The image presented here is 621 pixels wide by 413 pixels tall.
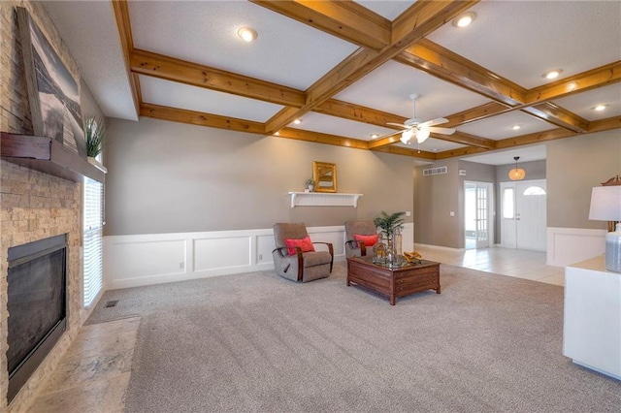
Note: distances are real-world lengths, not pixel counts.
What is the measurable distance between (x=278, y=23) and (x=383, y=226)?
430 cm

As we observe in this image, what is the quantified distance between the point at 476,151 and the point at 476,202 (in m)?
2.19

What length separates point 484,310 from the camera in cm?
321

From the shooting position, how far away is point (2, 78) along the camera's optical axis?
4.85ft

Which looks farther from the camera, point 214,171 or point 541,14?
point 214,171

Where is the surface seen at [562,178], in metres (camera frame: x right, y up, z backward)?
(5.07, 0.56, -5.50)

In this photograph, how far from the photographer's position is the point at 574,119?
15.7 ft

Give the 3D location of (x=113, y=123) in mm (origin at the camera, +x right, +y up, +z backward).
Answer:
(-2950, 1239, -4078)

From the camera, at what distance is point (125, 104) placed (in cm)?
358

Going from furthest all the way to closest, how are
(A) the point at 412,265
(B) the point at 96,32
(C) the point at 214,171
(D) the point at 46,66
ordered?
(C) the point at 214,171 → (A) the point at 412,265 → (B) the point at 96,32 → (D) the point at 46,66

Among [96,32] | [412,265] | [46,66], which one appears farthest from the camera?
[412,265]

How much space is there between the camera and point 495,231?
28.5ft

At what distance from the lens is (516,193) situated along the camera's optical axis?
325 inches

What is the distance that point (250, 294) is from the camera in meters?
3.83

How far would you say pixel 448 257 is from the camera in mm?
6664

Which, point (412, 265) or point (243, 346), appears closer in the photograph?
point (243, 346)

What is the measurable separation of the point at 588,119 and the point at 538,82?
2553mm

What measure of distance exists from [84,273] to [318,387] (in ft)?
9.13

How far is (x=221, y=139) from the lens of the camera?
16.1ft

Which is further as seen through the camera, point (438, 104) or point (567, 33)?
point (438, 104)

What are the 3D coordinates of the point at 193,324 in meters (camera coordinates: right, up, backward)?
(-1.23, -1.24, -2.87)

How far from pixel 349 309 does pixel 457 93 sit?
3299 millimetres

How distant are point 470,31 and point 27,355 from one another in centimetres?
419
